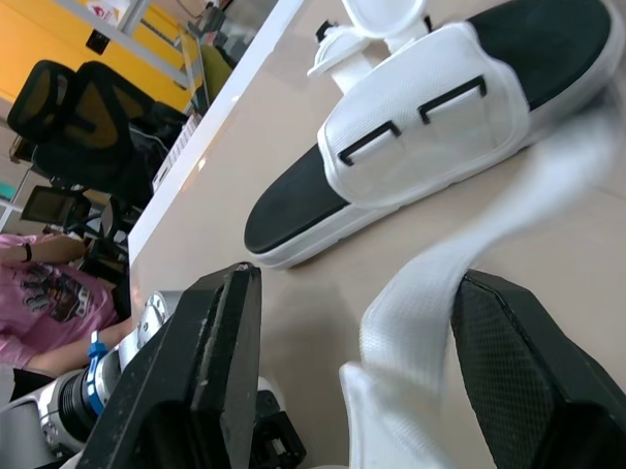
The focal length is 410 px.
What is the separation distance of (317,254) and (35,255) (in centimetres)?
128.6

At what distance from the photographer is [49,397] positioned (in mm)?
294

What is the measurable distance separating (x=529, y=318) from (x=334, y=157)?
0.14 metres

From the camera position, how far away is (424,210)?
0.24m

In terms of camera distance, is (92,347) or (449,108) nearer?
(449,108)

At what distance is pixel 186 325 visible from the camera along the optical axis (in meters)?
0.07

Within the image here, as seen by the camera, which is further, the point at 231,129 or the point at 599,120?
the point at 231,129

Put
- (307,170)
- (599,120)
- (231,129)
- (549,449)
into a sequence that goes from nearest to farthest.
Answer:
1. (549,449)
2. (599,120)
3. (307,170)
4. (231,129)

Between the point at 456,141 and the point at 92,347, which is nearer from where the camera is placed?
the point at 456,141

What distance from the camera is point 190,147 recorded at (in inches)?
26.37

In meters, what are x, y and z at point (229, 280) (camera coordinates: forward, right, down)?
(0.081, -0.017, 0.009)

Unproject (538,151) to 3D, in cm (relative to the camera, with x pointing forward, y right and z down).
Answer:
(19.7, 11.1, -4.1)

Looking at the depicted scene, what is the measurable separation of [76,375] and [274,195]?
199 mm

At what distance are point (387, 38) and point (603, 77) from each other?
103 millimetres

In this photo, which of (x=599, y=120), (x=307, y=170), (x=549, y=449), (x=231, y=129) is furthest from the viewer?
(x=231, y=129)

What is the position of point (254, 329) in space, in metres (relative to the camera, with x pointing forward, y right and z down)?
(0.082, -0.012, 0.019)

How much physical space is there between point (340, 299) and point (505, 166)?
0.13m

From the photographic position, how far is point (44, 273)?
121.4 centimetres

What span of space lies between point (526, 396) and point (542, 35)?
19.8 centimetres

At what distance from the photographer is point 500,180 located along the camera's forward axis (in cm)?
21.0

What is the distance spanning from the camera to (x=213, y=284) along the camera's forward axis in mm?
80

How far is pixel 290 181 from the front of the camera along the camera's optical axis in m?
0.30

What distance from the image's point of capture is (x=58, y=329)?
119.9 centimetres
